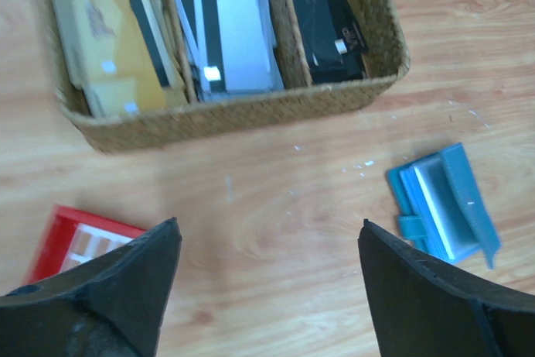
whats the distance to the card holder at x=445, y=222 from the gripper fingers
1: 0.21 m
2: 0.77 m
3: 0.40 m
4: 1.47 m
1
